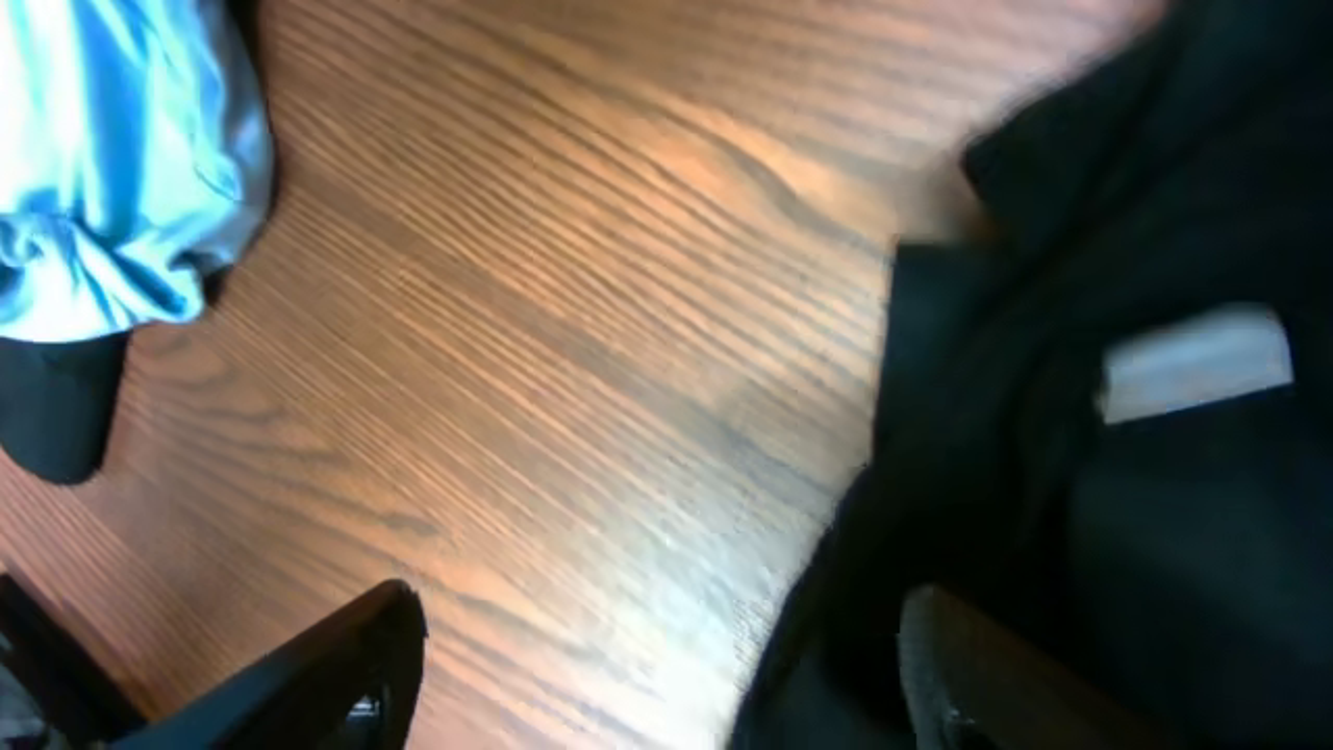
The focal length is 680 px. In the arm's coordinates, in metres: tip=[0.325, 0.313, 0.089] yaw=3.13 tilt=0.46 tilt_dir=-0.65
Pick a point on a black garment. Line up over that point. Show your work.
Black garment: at (1104, 532)
Where the gripper would land: (793, 447)
Error right in the image ≈ 0.069 m
Error up in the image ≈ -0.005 m
Image right, in the arm's axes = (cos(yaw), sin(yaw)) = (cos(3.13), sin(3.13)) = (-1.000, 0.012)
Image up, in the arm's axes = (-sin(yaw), cos(yaw)) = (-0.012, -1.000)
Move = error right × image right + error up × image up = 0.069 × (-1.000, 0.012) + (-0.005) × (-0.012, -1.000) = (-0.069, 0.006) m
Goal = tip + move = (0.325, 0.313) + (-0.069, 0.006) = (0.256, 0.319) m
Length of the move = √((-0.069)² + 0.006²) = 0.069 m
Lined up already (within 0.02 m)? 0.069 ≥ 0.02, so no
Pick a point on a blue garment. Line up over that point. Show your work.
Blue garment: at (136, 144)
Where the gripper would land: (793, 447)
Error right in the image ≈ -0.258 m
Error up in the image ≈ 0.096 m
Image right, in the arm's axes = (cos(yaw), sin(yaw)) = (cos(3.13), sin(3.13)) = (-1.000, 0.012)
Image up, in the arm's axes = (-sin(yaw), cos(yaw)) = (-0.012, -1.000)
Move = error right × image right + error up × image up = -0.258 × (-1.000, 0.012) + 0.096 × (-0.012, -1.000) = (0.257, -0.099) m
Goal = tip + move = (0.325, 0.313) + (0.257, -0.099) = (0.582, 0.214) m
Length of the move = √(0.257² + (-0.099)²) = 0.275 m
Lined up already (within 0.02 m)? 0.275 ≥ 0.02, so no
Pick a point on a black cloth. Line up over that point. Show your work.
Black cloth: at (57, 376)
Where the gripper would land: (793, 447)
Error right in the image ≈ -0.328 m
Error up in the image ≈ 0.000 m
Image right, in the arm's axes = (cos(yaw), sin(yaw)) = (cos(3.13), sin(3.13)) = (-1.000, 0.012)
Image up, in the arm's axes = (-sin(yaw), cos(yaw)) = (-0.012, -1.000)
Move = error right × image right + error up × image up = -0.328 × (-1.000, 0.012) + 0.000 × (-0.012, -1.000) = (0.328, -0.004) m
Goal = tip + move = (0.325, 0.313) + (0.328, -0.004) = (0.653, 0.309) m
Length of the move = √(0.328² + (-0.004)²) = 0.328 m
Lined up already (within 0.02 m)? 0.328 ≥ 0.02, so no
